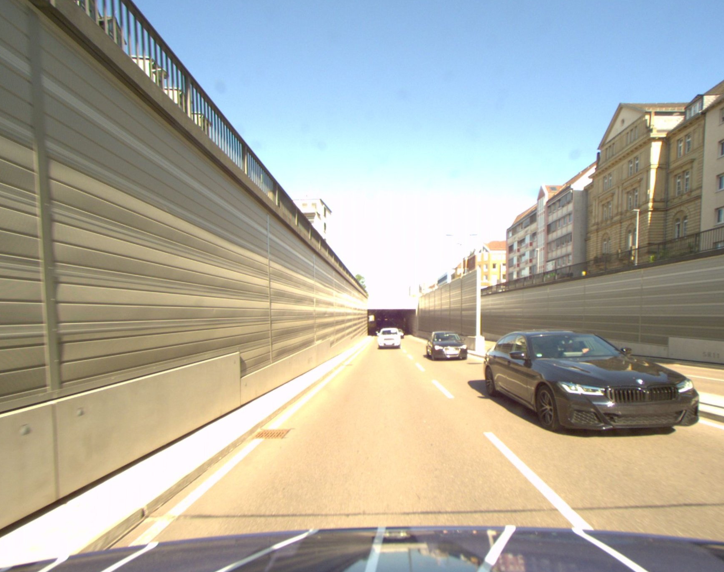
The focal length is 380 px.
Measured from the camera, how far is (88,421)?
11.4 feet

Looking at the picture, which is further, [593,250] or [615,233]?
[593,250]

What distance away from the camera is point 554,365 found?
6.32 meters

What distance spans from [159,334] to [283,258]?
600 centimetres

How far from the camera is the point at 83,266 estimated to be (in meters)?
3.70

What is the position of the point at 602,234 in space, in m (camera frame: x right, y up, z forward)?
(30.35, 6.25, 47.44)

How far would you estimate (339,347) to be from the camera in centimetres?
2224

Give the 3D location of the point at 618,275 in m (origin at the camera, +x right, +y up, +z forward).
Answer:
(15.54, 0.58, 22.38)

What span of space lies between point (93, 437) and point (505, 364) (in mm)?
6542

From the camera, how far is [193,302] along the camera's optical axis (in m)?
5.64

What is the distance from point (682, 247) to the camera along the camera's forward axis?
1410 inches

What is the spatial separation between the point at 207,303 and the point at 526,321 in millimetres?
36280

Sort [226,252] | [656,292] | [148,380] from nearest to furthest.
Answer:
[148,380] < [226,252] < [656,292]

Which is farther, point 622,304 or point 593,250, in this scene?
point 593,250

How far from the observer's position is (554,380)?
18.6 ft

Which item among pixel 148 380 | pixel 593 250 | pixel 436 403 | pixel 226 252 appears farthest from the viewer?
pixel 593 250

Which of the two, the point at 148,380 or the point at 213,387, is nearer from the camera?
the point at 148,380

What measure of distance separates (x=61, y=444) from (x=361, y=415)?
4.93 metres

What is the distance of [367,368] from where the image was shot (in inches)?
642

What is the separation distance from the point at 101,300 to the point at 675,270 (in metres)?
22.6

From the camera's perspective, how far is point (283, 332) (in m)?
10.3

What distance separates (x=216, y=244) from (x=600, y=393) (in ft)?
21.6

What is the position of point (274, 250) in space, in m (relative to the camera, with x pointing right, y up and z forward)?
(-2.14, 0.84, 9.87)
